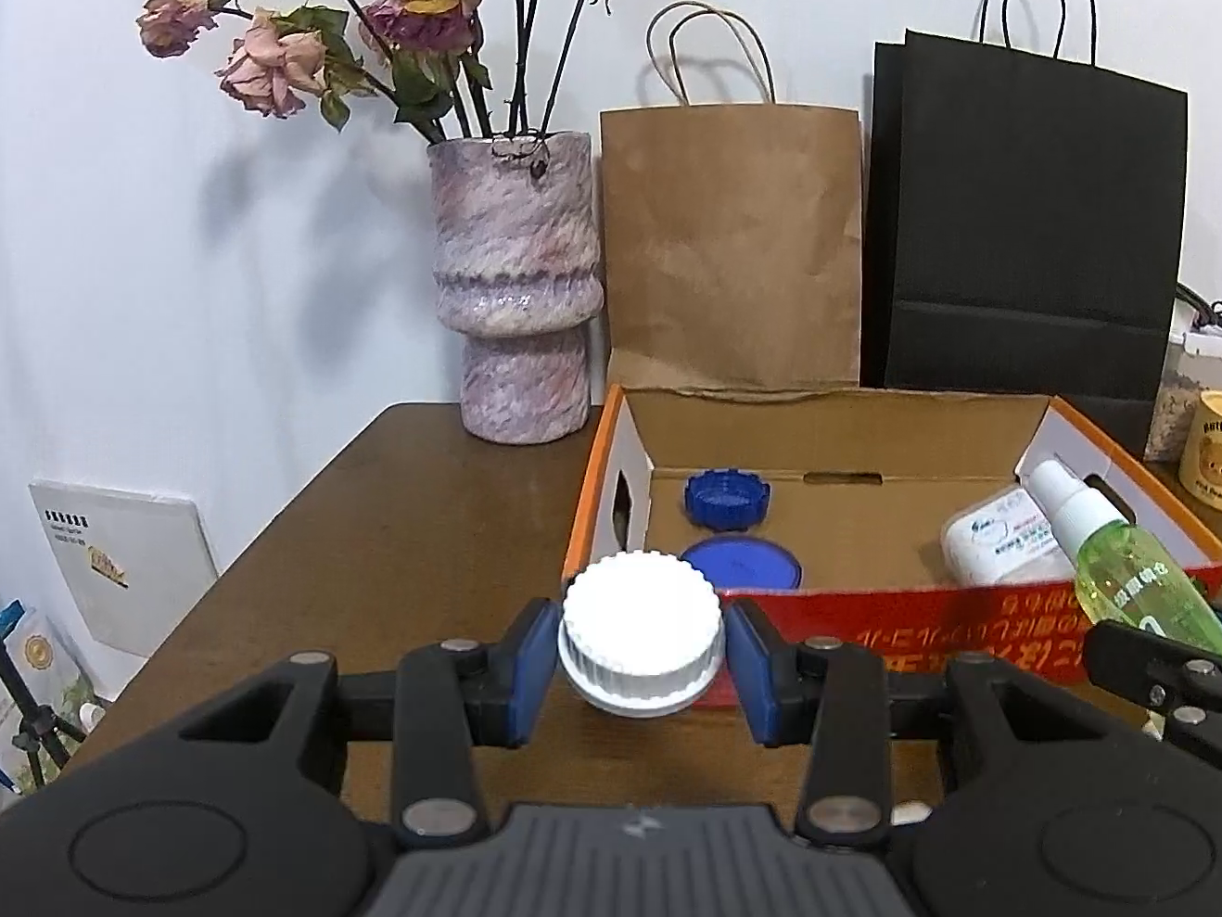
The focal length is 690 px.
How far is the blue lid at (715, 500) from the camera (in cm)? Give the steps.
True size ~ 5.3 cm
Edges: (684, 500), (769, 500)
Size in pixels = 769 - 684 = 85 px
Distance = focal length * true size / size in pixels = 690 * 5.3 / 85 = 43.0 cm
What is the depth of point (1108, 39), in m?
0.450
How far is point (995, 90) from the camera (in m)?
0.406
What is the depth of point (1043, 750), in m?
0.064
